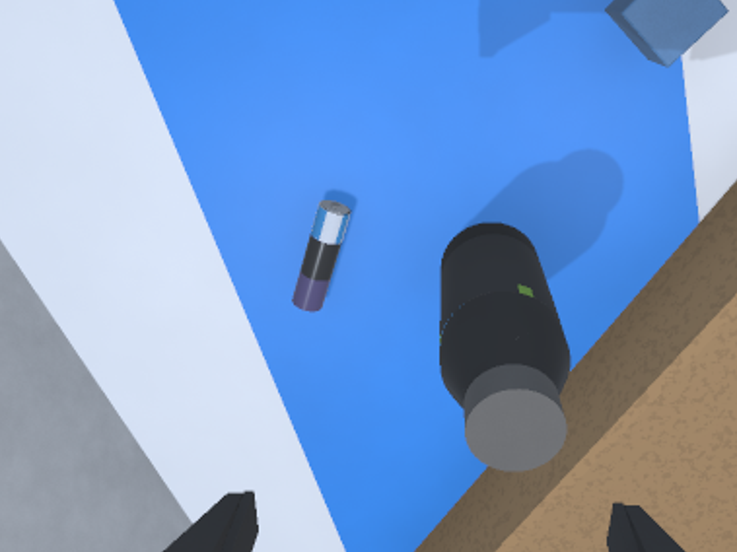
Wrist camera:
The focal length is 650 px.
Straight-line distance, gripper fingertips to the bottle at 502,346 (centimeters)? It measures 8.7cm.
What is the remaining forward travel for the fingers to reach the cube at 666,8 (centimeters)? Looks like 15.3cm.
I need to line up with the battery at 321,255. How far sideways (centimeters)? Roughly 5.1cm to the left for the battery at 321,255.
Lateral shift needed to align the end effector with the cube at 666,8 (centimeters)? It's 7.9cm to the right.
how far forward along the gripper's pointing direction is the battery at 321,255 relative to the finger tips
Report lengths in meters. The battery at 321,255: 0.165m.
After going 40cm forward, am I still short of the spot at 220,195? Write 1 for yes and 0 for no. 0
